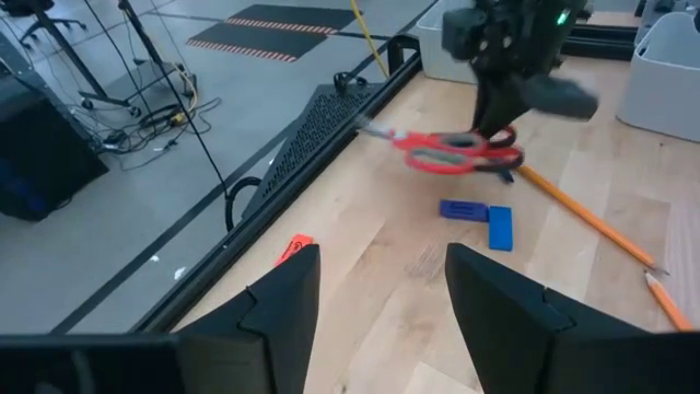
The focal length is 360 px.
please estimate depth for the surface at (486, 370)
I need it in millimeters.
82 millimeters.
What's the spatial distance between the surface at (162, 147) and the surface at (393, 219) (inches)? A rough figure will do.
87 inches.
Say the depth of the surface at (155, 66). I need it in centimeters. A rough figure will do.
284 centimeters.
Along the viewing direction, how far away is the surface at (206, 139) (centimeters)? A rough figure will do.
214 centimeters.
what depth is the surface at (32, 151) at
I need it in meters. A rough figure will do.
1.78 meters.
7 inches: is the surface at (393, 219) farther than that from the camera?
Yes.
